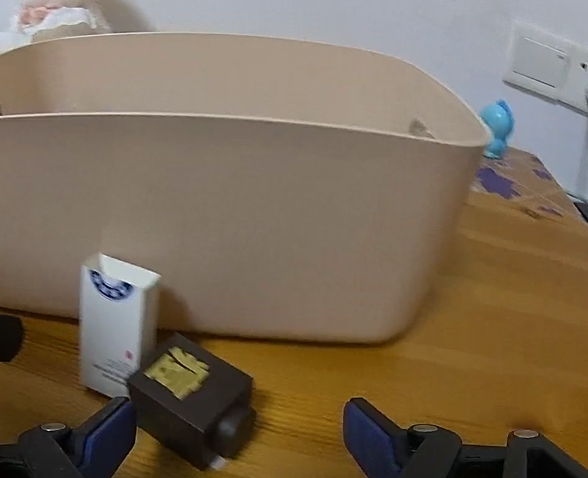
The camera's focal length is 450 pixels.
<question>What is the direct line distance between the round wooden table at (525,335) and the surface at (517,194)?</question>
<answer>24cm</answer>
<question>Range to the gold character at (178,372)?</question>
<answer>17cm</answer>
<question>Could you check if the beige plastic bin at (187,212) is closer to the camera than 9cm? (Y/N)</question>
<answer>N</answer>
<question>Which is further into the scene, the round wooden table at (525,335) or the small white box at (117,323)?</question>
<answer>the round wooden table</answer>
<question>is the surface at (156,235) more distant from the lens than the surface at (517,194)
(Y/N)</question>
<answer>N</answer>
